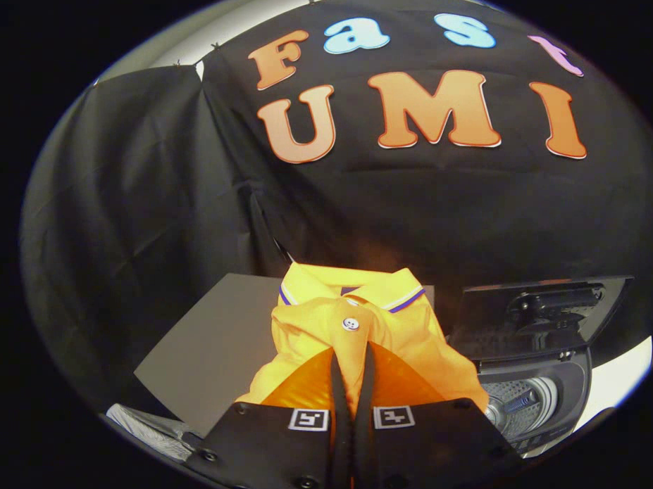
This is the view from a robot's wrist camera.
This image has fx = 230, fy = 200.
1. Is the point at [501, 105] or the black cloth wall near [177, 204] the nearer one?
The point at [501, 105].
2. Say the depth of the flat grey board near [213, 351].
29.2cm.
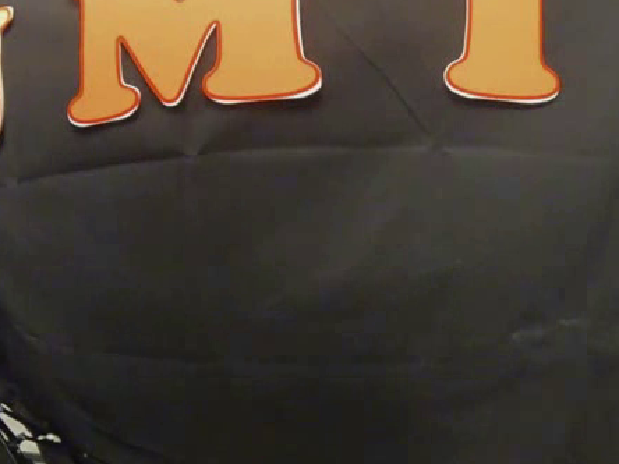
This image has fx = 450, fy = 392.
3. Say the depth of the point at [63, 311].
77.7cm.
